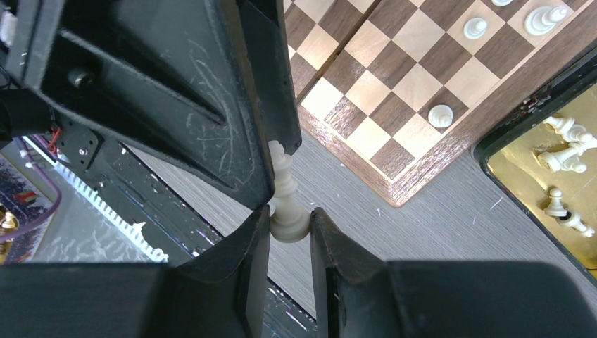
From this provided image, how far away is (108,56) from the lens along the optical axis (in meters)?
0.09

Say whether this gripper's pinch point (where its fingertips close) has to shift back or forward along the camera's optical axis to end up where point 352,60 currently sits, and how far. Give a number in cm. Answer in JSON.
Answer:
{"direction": "forward", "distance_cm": 12.5}

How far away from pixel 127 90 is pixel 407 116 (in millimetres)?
238

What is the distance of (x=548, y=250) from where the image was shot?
0.984 ft

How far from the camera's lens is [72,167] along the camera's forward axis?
18.03 inches

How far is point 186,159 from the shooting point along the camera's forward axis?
0.356 ft

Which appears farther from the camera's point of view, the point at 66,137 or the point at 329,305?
the point at 66,137

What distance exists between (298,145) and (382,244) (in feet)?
0.79

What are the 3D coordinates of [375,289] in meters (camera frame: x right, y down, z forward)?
(0.012, 0.017, 0.044)

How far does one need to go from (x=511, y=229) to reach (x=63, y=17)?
1.218 ft

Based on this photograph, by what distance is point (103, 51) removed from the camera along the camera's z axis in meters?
0.09

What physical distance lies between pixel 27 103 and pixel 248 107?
457 millimetres

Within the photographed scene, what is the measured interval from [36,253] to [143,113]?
632 mm

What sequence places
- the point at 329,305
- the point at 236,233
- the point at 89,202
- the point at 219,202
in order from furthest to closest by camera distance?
the point at 89,202, the point at 219,202, the point at 236,233, the point at 329,305

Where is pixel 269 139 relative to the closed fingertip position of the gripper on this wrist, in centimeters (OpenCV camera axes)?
(-0.9, -3.5, 0.3)

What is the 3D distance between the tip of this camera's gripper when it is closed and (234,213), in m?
0.27

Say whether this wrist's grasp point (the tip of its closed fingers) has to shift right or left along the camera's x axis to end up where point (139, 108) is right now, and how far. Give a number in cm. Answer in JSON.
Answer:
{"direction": "left", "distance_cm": 4.9}

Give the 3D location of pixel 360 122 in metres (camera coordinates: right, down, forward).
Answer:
(0.062, -0.048, 0.290)

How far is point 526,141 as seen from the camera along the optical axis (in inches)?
10.71

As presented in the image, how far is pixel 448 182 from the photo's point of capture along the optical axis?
1.011ft

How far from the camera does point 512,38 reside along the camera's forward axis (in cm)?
23.6

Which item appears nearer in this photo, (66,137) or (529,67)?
(529,67)

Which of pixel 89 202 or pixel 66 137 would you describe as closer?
pixel 66 137

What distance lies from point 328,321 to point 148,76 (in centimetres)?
8.7

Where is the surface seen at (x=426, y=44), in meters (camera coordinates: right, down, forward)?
(0.111, -0.108, 0.254)

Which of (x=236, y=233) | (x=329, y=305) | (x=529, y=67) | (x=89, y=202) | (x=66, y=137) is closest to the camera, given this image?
(x=329, y=305)

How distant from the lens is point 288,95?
0.471 feet
